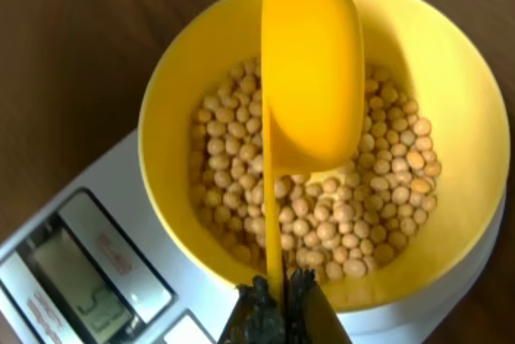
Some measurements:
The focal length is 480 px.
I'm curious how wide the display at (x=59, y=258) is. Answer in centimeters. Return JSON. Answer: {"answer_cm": 1.8}
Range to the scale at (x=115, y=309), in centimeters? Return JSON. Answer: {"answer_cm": 19.6}
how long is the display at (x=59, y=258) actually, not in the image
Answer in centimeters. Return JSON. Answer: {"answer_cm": 5.1}
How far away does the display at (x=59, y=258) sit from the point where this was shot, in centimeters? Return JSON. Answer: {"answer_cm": 20.5}
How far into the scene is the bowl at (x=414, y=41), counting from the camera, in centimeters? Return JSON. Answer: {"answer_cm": 17.6}
